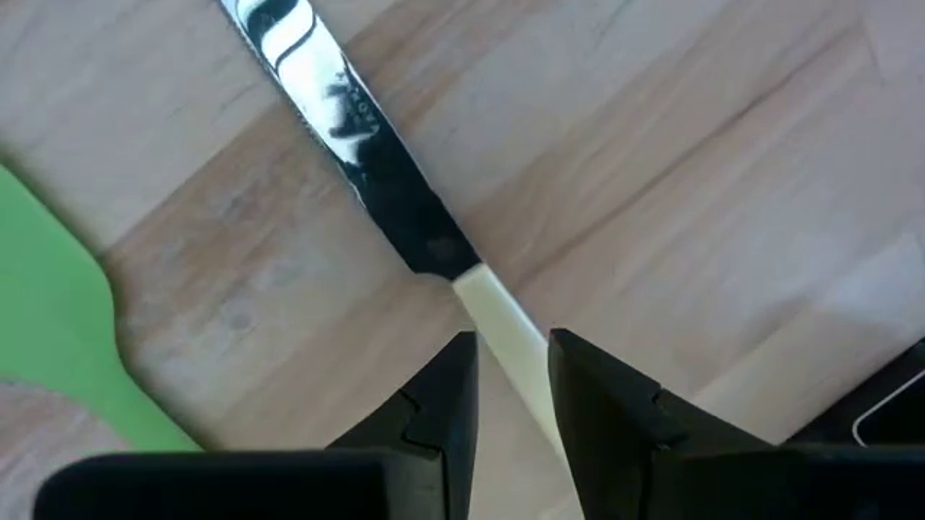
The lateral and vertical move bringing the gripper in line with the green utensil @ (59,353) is 10 cm to the left and 0 cm down.
